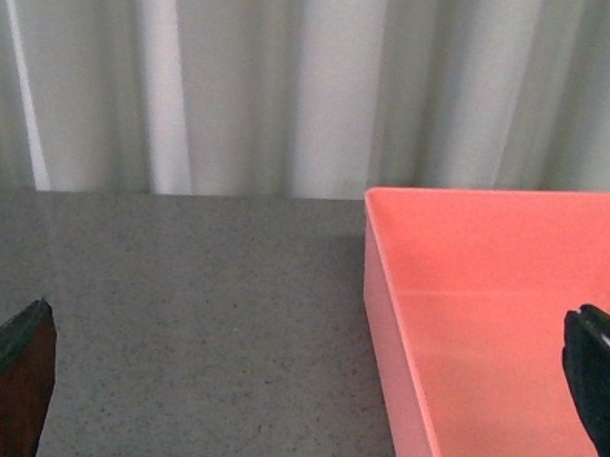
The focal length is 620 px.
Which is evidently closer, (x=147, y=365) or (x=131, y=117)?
(x=147, y=365)

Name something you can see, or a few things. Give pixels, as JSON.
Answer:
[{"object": "bin", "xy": [496, 345]}]

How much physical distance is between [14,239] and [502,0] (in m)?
0.544

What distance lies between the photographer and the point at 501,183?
2.342 feet

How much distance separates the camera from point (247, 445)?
16.85 inches

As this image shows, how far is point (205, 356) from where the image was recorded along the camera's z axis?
0.494 meters

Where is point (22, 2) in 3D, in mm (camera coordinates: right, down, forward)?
(-274, -220, 559)

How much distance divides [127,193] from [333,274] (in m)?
0.295

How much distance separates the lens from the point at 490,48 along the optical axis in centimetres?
61.9

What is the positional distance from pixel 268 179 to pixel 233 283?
0.193m

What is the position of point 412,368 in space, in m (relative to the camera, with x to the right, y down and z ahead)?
(0.058, 0.076, 0.347)

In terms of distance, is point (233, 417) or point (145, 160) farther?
point (145, 160)

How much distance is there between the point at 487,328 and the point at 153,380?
28.0 cm

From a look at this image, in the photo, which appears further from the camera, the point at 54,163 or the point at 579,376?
the point at 54,163

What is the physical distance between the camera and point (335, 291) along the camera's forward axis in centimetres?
56.9

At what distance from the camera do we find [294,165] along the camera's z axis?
2.318ft

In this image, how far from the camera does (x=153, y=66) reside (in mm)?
614

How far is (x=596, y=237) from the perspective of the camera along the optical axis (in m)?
0.563
